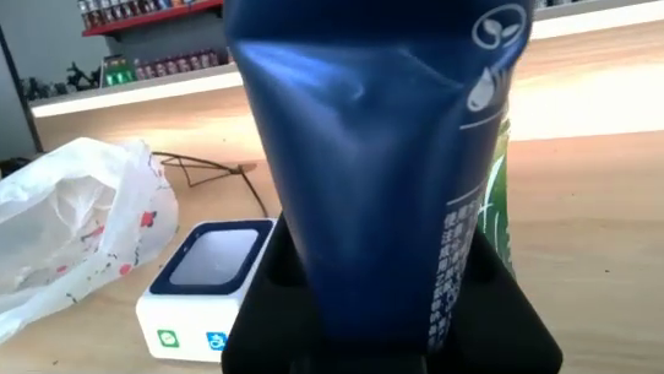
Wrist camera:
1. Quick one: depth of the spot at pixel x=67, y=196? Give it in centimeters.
approximately 57 cm
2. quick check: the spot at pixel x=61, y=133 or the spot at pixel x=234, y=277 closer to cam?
the spot at pixel x=234, y=277
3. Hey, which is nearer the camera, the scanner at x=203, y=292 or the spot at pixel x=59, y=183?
the scanner at x=203, y=292
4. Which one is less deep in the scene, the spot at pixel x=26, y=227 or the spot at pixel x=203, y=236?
the spot at pixel x=203, y=236
